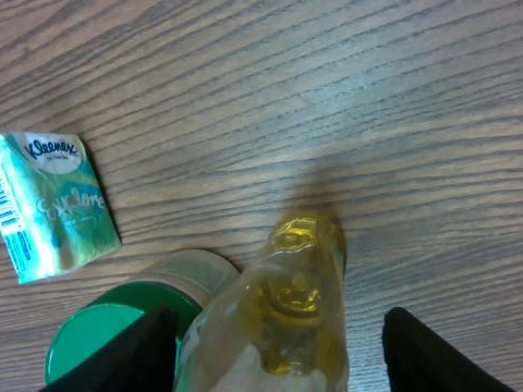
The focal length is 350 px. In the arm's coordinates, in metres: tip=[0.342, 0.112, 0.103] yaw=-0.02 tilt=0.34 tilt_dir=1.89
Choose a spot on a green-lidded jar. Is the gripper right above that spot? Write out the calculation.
Green-lidded jar: pixel (84, 336)
Going straight down, the gripper lands at: (313, 233)
Offset right in the picture ≈ -0.083 m
Offset up in the picture ≈ -0.025 m
Picture right, in the arm's axes = (cos(yaw), sin(yaw)) = (cos(-0.02), sin(-0.02)) = (1.000, -0.020)
Picture up, in the arm's axes = (-sin(yaw), cos(yaw)) = (0.020, 1.000)
Move = offset right × picture right + offset up × picture up = -0.083 × (1.000, -0.020) + (-0.025) × (0.020, 1.000) = (-0.084, -0.023) m
New position = tip + move = (0.342, 0.112) + (-0.084, -0.023) = (0.258, 0.089) m
Length of the move = √((-0.084)² + (-0.023)²) = 0.087 m
Lined up (within 0.02 m)? 0.087 ≥ 0.02, so no
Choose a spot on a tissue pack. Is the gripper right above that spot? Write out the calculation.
Tissue pack: pixel (43, 202)
Going straight down, the gripper lands at: (313, 233)
Offset right in the picture ≈ -0.132 m
Offset up in the picture ≈ 0.020 m
Picture right, in the arm's axes = (cos(yaw), sin(yaw)) = (cos(-0.02), sin(-0.02)) = (1.000, -0.020)
Picture up, in the arm's axes = (-sin(yaw), cos(yaw)) = (0.020, 1.000)
Move = offset right × picture right + offset up × picture up = -0.132 × (1.000, -0.020) + 0.020 × (0.020, 1.000) = (-0.132, 0.023) m
New position = tip + move = (0.342, 0.112) + (-0.132, 0.023) = (0.210, 0.135) m
Length of the move = √((-0.132)² + 0.023²) = 0.134 m
Lined up (within 0.02 m)? 0.134 ≥ 0.02, so no
